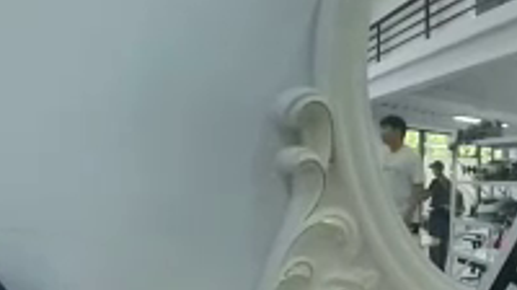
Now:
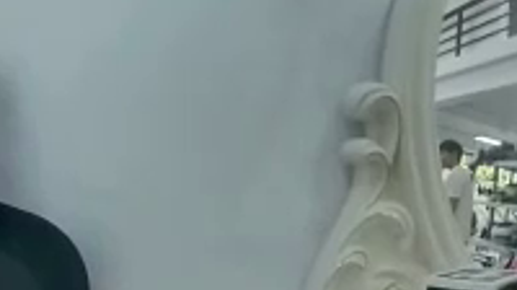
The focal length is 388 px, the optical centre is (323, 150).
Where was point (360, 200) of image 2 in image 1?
[299, 210]
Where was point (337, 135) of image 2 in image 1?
[271, 145]
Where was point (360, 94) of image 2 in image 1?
[290, 101]
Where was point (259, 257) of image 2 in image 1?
[202, 276]
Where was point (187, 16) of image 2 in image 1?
[104, 40]
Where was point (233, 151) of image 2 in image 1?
[164, 172]
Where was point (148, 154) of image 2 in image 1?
[78, 183]
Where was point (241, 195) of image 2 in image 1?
[176, 216]
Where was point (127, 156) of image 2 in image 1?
[58, 188]
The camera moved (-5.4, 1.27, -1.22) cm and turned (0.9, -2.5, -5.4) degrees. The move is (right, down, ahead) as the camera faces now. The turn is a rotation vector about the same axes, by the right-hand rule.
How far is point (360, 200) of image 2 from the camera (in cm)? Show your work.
In image 1: (299, 210)
Lens distortion: small
Corrected for the turn = (299, 210) rotated by (-0.9, 2.5, 5.4) degrees = (310, 214)
Parallax in x = 310 - 360 = -50 px
Pixels from centre = 310 - 323 = -13 px
Depth = (focal length · move right - pixels from centre · move ahead) / parallax = (388 · (-5.4) - (-13) · (-1.22)) / (-50) = (-2095.2 - 15.86) / (-50) = -2111.06 / (-50) = 42.2 cm
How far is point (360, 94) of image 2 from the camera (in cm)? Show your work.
In image 1: (290, 101)
Lens distortion: small
Corrected for the turn = (290, 101) rotated by (-0.9, 2.5, 5.4) degrees = (311, 105)
Parallax in x = 311 - 360 = -49 px
Pixels from centre = 311 - 323 = -12 px
Depth = (focal length · move right - pixels from centre · move ahead) / parallax = (388 · (-5.4) - (-12) · (-1.22)) / (-49) = (-2095.2 - 14.64) / (-49) = -2109.84 / (-49) = 43.1 cm
